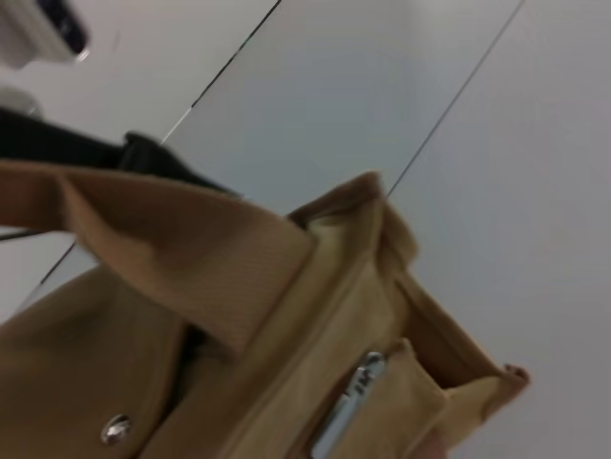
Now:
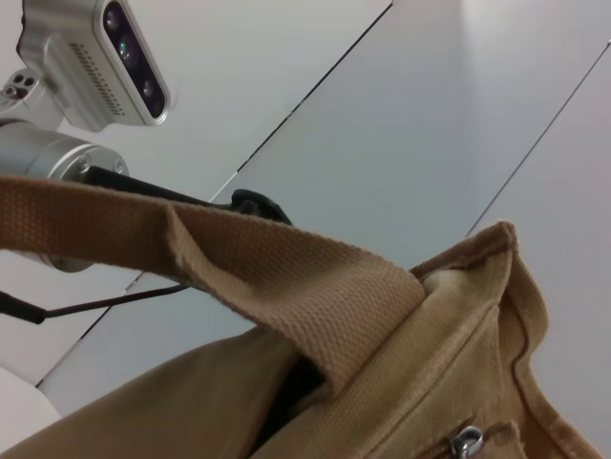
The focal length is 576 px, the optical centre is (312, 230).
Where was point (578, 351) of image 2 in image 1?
[513, 265]
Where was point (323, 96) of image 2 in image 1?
[269, 32]
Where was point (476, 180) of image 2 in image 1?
[420, 109]
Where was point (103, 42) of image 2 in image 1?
out of view
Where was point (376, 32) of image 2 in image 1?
out of view
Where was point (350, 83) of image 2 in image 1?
[296, 18]
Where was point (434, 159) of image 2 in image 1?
[380, 91]
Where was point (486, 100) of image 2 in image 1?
[429, 30]
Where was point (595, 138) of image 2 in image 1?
[532, 61]
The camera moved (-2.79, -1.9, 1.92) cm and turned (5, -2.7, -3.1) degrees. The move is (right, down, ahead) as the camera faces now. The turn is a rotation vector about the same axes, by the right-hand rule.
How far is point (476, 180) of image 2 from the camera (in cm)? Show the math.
In image 1: (420, 109)
Lens distortion: small
Corrected for the turn = (420, 109) rotated by (-5, 2.7, 3.1) degrees = (452, 166)
Disparity in x = 452 - 476 = -24 px
Pixels from centre = 452 - 312 = 140 px
Depth = (focal length * move right - pixels from centre * move ahead) / disparity = (576 * (-2.79) - 140 * 1.92) / (-24) = (-1607.04 - 268.8) / (-24) = -1875.84 / (-24) = 78.2 cm
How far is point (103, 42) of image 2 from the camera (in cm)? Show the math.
In image 1: out of view, so can't triangulate
Depth by eye: about 33.0 cm
